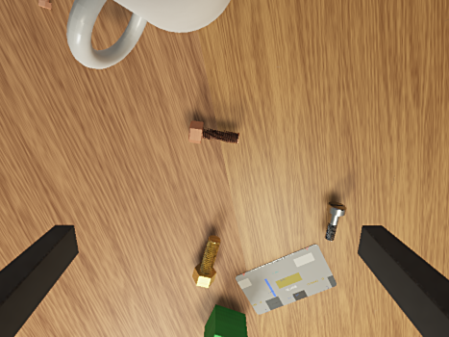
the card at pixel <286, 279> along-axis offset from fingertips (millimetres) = 142
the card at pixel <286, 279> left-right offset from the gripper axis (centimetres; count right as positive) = 7
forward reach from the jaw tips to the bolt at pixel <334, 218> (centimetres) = 13
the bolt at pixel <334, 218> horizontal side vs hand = right
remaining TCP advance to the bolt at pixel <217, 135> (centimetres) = 13
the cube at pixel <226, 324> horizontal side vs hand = right
